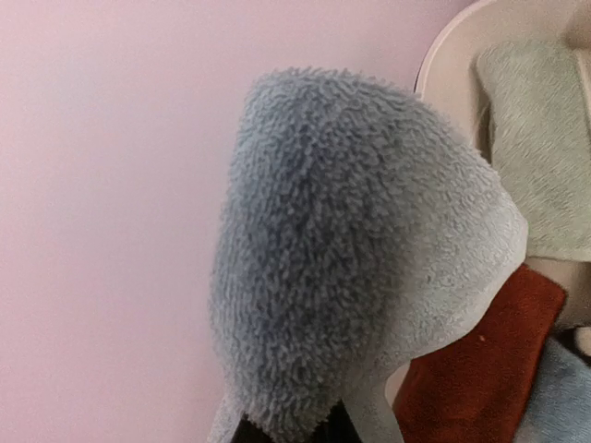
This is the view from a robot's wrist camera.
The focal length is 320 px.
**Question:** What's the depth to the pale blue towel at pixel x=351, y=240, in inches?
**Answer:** 2.6

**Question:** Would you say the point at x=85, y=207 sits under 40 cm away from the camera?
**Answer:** Yes

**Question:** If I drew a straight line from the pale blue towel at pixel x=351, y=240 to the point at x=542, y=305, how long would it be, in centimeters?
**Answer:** 12.9

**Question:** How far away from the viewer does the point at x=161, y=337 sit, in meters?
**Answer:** 0.193

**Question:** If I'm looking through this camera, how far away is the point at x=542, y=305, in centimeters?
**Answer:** 11.8

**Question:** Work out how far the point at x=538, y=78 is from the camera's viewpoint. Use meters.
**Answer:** 0.125

